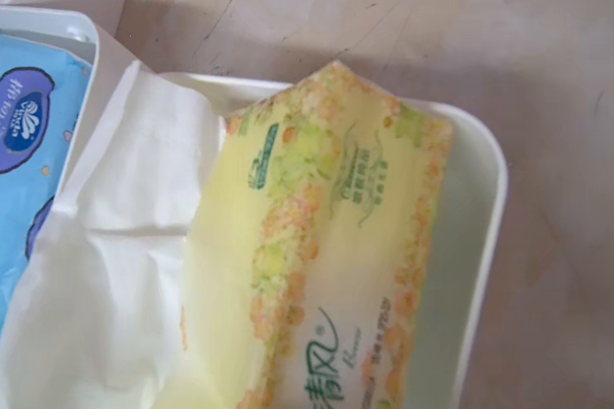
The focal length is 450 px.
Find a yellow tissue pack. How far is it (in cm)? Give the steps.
Pixel: (309, 236)
Opposite edges: (182, 314), (410, 357)
Size in the image = √((410 − 182)² + (357 − 314)²) = 232 px
Actual size ≈ 5.3 cm
Depth = focal length × actual size ÷ size in the image = 450 × 5.3 ÷ 232 = 10.3 cm
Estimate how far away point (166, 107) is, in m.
0.137
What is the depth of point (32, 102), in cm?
18.4
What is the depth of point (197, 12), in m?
0.229
